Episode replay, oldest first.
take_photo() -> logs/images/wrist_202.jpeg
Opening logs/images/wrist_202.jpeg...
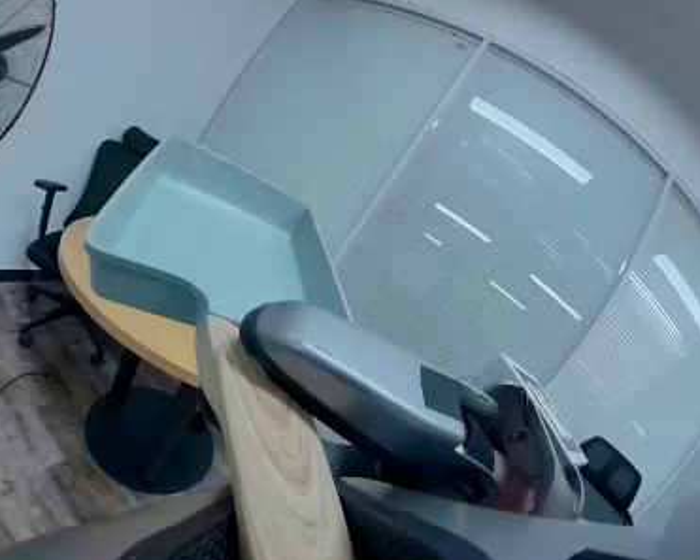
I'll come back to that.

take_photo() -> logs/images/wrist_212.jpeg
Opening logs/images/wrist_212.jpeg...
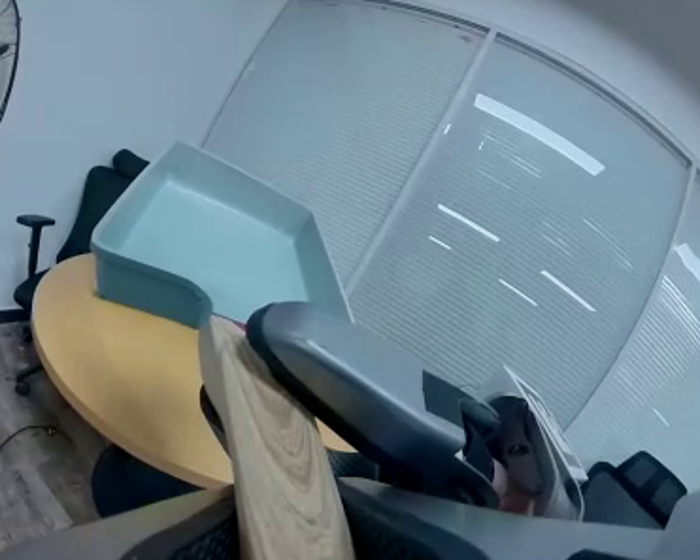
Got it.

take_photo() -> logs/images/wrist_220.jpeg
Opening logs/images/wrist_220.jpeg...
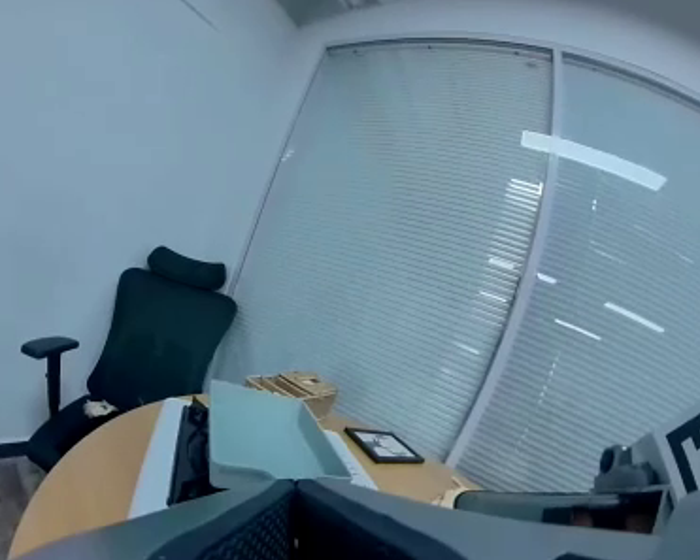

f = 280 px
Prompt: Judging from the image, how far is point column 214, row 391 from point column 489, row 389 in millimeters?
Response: 754 mm

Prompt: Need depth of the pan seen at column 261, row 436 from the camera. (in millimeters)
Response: 331 mm

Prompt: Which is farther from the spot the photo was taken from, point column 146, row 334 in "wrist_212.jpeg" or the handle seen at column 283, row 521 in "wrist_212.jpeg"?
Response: point column 146, row 334 in "wrist_212.jpeg"

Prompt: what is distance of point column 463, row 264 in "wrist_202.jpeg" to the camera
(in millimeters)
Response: 1193 mm

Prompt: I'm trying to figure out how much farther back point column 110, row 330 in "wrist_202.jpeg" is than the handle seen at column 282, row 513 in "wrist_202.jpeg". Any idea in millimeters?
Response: 280 mm

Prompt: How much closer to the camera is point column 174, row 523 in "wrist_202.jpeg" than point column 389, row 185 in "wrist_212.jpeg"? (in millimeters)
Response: 1101 mm

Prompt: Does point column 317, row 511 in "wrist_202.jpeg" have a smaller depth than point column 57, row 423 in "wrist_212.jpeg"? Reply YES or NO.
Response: YES

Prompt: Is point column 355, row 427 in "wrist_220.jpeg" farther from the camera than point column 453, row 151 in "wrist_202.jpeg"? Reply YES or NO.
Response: NO

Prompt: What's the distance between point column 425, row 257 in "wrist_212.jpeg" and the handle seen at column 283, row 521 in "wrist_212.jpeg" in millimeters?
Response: 1100 mm

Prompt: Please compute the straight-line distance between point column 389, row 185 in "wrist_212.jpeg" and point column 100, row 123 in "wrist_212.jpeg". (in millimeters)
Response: 1266 mm

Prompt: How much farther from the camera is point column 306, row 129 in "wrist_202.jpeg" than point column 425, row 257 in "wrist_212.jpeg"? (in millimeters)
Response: 219 mm

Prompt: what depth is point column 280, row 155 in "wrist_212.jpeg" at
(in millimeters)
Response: 1240 mm

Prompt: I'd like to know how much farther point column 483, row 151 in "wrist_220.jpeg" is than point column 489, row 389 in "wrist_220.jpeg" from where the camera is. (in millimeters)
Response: 190 mm

